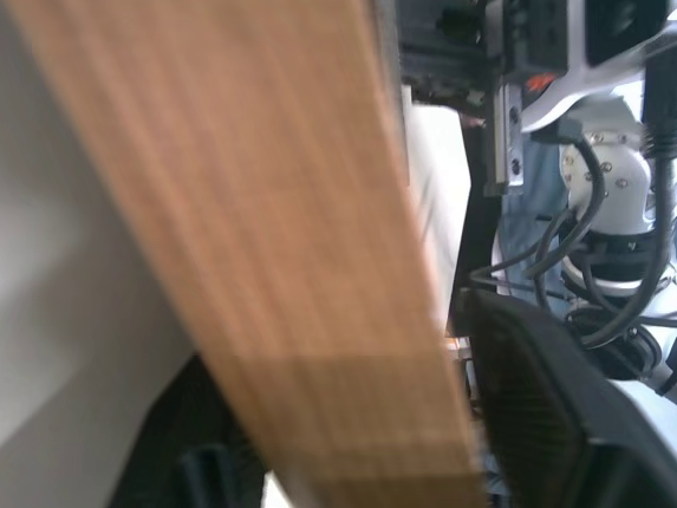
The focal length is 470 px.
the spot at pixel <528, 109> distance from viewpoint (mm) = 191
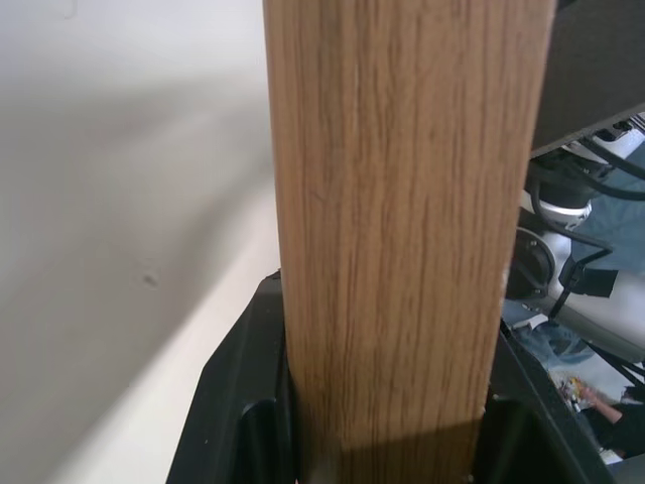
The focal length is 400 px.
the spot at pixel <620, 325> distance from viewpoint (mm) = 310
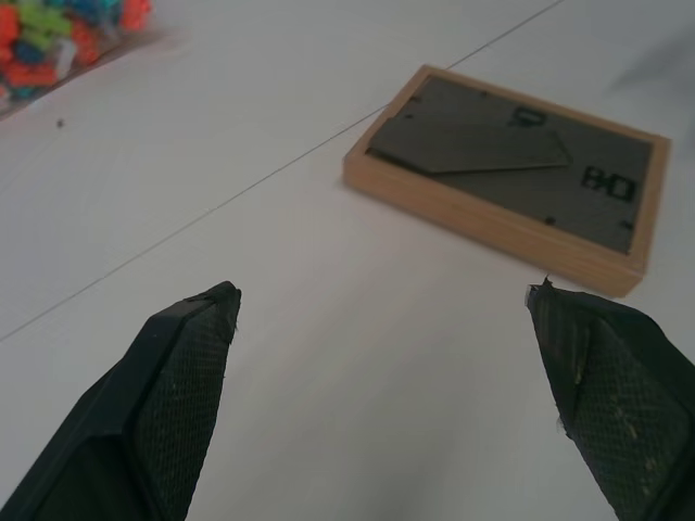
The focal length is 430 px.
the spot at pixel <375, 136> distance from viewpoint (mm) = 267
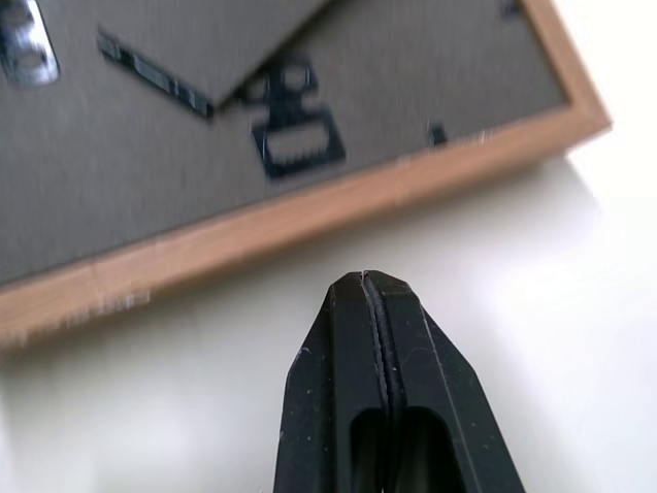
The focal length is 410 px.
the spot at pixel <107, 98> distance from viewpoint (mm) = 104
